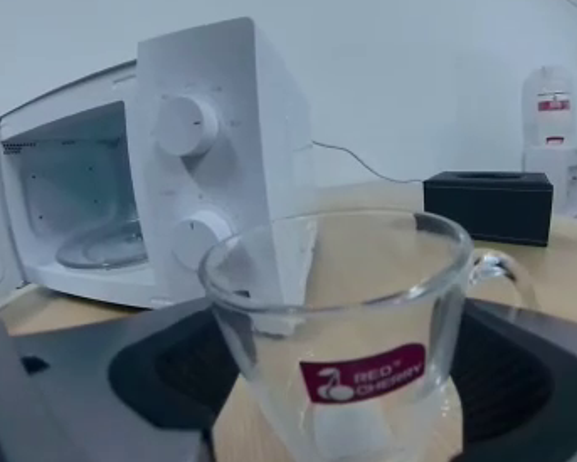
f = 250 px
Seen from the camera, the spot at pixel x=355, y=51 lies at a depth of 0.863 metres.
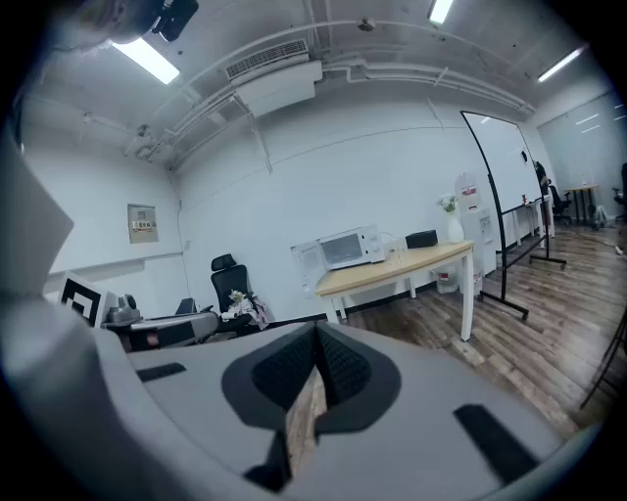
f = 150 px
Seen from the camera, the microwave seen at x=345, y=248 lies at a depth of 1.039 metres.
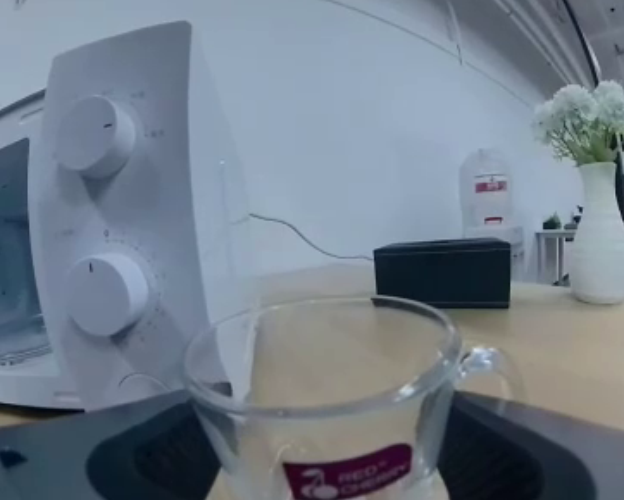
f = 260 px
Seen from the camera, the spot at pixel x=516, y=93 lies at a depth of 2.023 metres.
